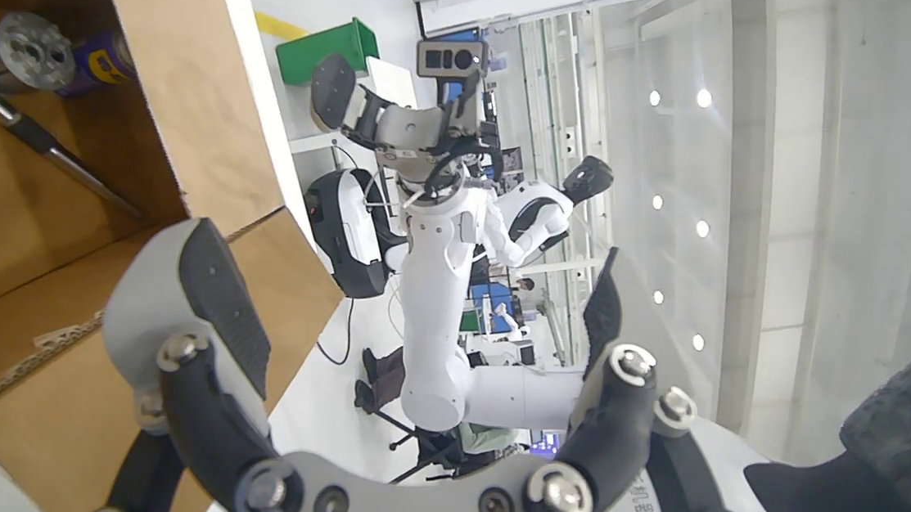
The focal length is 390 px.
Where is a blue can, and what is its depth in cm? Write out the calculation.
Position in the image: (102, 58)
Edges: (85, 40), (97, 87)
Span in pixels = sqrt((97 - 85)^2 + (87 - 40)^2) = 49 px
True span ≈ 3.8 cm
Distance = focal length * true span / span in pixels = 390 * 3.8 / 49 = 30.2 cm
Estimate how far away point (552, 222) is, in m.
1.847
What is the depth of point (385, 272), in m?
2.245
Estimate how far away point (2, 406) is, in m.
0.156
